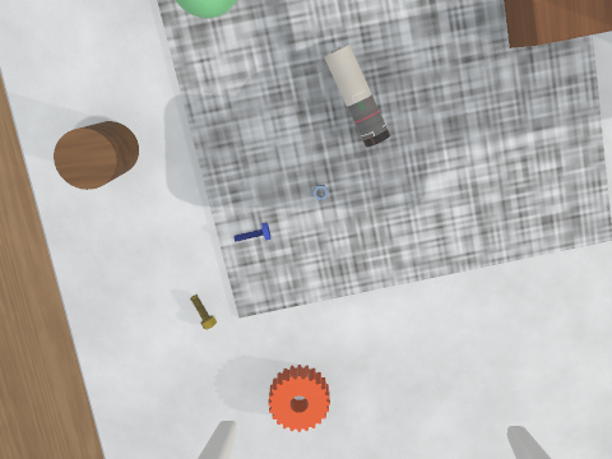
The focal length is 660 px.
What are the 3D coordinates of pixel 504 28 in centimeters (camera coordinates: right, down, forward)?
(13.1, -13.3, 42.6)

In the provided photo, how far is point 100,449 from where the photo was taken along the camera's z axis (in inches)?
48.58

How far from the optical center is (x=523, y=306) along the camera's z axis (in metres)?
0.475

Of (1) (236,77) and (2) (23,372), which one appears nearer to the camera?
(1) (236,77)

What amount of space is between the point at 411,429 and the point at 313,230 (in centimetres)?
17.5

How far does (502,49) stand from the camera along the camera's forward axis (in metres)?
0.429

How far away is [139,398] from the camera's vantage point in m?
0.493

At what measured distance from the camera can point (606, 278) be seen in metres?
0.470

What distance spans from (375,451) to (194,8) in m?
0.344

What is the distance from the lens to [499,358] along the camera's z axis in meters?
0.485

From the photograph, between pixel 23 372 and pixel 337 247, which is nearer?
pixel 337 247

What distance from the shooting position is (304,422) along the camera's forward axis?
1.566 feet

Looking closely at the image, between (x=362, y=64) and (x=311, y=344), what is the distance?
203 millimetres

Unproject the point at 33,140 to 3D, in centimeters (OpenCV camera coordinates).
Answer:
(-18.1, -5.9, 44.8)

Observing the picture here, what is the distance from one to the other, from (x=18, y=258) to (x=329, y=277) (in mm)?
847

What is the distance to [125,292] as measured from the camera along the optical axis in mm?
474
